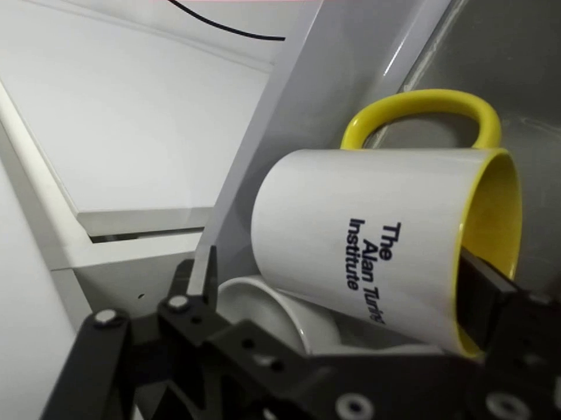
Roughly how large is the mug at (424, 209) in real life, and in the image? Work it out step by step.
Physical size: about 11.6 cm
Edge pixels: (279, 160), (519, 242)
Size in the image = sqrt((519 - 279)^2 + (242 - 160)^2) = 254 px
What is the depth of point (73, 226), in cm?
23.9
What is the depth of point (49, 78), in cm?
37.8
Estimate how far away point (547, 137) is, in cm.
17.5
